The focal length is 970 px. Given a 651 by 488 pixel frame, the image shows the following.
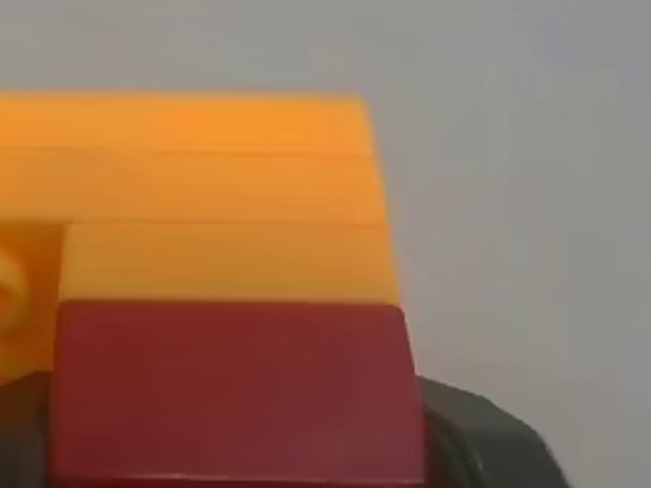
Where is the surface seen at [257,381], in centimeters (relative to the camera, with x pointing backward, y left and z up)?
(-7.8, 0.6, -1.1)

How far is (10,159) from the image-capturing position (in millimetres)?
92

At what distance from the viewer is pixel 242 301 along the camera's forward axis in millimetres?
84

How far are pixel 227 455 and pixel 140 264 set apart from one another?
0.021 metres

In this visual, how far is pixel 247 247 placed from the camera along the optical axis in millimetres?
89

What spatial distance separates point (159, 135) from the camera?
0.322 ft

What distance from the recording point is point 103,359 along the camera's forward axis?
0.077 meters

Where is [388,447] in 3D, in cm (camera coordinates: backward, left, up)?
(-7.6, -0.5, -1.6)

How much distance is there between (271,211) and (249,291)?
11mm

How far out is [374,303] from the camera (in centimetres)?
8.7

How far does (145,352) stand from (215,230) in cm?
1.6

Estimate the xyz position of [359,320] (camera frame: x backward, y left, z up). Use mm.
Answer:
(-85, -3, -7)

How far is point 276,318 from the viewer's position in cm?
8.3

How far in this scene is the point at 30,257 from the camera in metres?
0.089

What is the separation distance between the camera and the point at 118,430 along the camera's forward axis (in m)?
0.072
